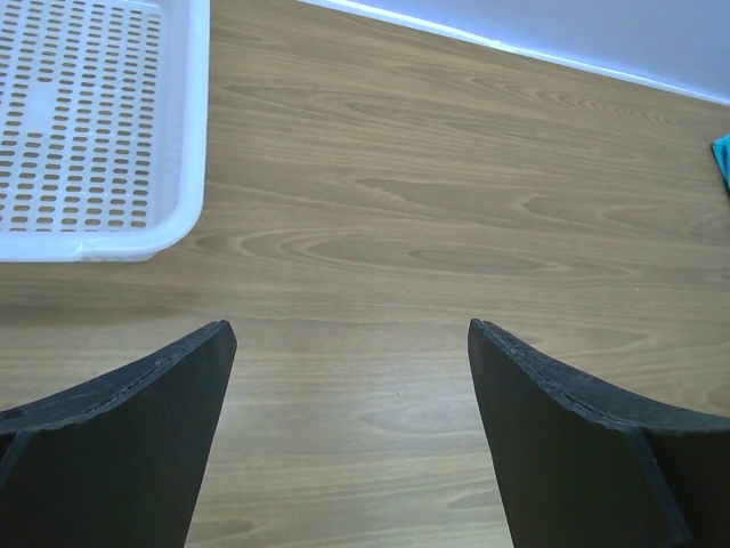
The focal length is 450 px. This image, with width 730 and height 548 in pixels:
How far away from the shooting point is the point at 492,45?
23.26 inches

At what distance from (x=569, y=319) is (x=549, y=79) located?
0.335m

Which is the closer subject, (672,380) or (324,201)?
(324,201)

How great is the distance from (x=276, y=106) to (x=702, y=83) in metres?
0.660

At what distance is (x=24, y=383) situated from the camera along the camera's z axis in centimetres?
29.5

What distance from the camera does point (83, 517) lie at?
74 mm

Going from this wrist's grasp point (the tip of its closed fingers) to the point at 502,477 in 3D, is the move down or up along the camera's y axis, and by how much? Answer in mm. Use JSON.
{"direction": "down", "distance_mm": 36}

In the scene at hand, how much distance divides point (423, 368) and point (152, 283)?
22.9 cm

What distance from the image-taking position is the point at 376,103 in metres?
0.478

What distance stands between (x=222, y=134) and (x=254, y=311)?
173mm

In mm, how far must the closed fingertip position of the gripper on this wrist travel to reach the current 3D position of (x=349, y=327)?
228

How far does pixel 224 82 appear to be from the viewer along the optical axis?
0.431m

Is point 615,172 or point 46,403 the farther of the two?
point 615,172

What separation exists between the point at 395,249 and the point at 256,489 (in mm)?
230

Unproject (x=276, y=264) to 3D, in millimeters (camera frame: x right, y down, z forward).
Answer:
(-78, -14, 378)

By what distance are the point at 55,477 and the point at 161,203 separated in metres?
0.327

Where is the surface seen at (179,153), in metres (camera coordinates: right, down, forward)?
(-0.120, -0.081, 0.283)

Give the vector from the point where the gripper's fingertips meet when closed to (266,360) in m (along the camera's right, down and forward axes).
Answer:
(-0.073, 0.046, 0.197)

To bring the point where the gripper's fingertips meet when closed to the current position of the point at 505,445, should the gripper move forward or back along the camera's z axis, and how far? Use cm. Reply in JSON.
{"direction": "back", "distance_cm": 3.7}

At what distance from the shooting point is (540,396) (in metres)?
0.091

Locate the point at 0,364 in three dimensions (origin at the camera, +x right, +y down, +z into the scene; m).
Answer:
(-0.245, 0.056, 0.295)

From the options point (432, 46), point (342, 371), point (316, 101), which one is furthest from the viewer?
point (432, 46)

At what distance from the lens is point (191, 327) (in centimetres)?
33.9

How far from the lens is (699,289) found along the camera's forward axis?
20.44 inches

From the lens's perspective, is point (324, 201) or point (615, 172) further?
point (615, 172)

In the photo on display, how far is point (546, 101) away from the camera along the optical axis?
0.565 m

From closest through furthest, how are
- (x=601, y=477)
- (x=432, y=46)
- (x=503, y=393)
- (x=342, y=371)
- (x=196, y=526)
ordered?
(x=601, y=477) → (x=503, y=393) → (x=196, y=526) → (x=342, y=371) → (x=432, y=46)
